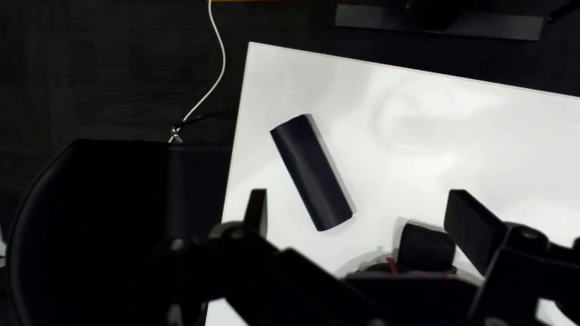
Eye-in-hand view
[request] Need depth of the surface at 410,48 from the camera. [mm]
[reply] 1103 mm
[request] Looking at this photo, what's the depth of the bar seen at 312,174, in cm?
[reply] 48 cm
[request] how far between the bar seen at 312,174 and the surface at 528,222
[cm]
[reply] 30 cm
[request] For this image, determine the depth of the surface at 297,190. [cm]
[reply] 50 cm
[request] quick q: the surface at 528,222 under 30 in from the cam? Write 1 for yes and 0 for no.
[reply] 1
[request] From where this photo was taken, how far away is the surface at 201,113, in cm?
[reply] 129 cm
